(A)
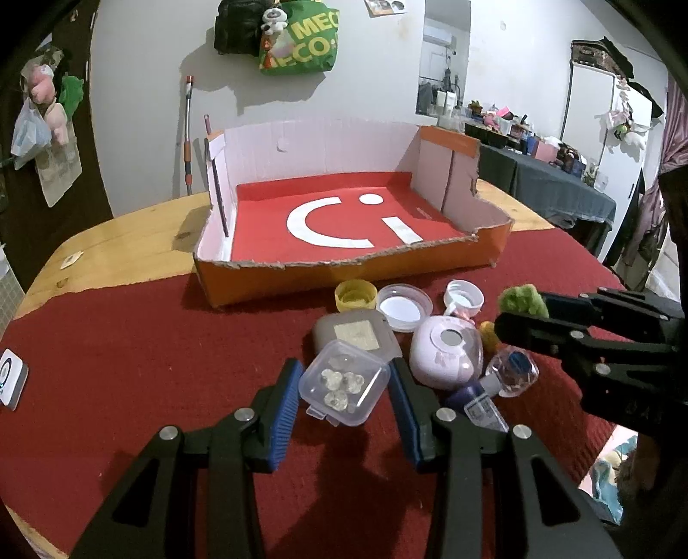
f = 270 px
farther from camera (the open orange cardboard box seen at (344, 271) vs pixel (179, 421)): open orange cardboard box seen at (344, 271)
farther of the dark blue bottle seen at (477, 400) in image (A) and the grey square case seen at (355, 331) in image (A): grey square case
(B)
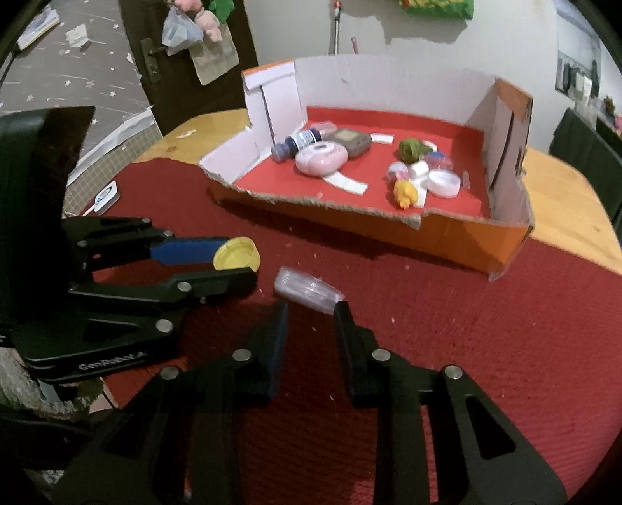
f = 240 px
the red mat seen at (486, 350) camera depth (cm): 10.8
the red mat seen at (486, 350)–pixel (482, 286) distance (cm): 4.7
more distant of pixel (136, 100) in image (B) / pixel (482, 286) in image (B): pixel (136, 100) in image (B)
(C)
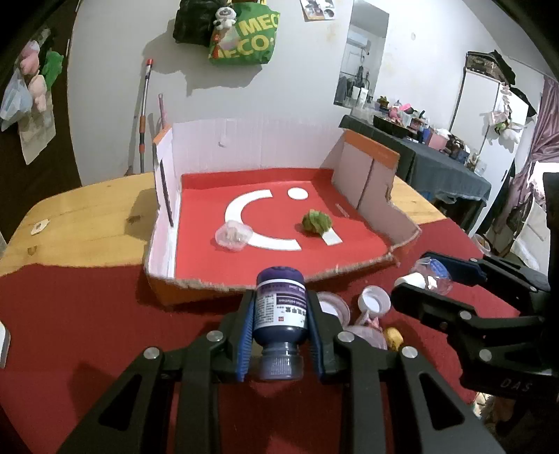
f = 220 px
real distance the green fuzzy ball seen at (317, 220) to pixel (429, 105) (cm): 185.6
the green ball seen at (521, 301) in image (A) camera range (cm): 11.9
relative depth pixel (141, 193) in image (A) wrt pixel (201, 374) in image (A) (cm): 88.7
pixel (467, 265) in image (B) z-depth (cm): 14.4
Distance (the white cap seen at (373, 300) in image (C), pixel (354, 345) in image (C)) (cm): 14.0
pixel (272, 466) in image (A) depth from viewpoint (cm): 6.5
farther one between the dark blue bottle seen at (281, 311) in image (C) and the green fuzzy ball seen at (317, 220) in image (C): green fuzzy ball
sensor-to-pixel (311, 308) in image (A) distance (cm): 19.3
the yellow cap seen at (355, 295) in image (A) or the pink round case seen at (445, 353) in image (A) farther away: yellow cap
